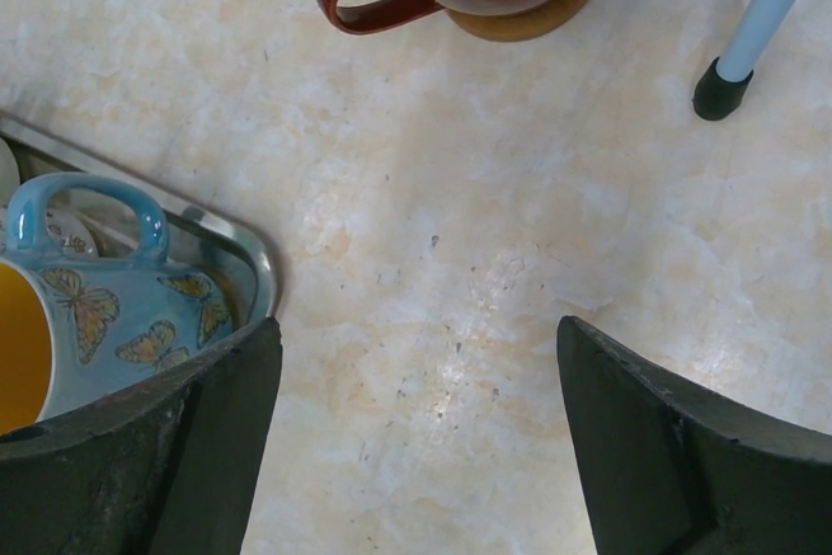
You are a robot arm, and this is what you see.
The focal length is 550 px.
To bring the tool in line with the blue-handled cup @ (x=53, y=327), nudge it left.
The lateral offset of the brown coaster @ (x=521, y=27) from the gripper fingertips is 2 inches right.
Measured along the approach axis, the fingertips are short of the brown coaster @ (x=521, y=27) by 7 inches.
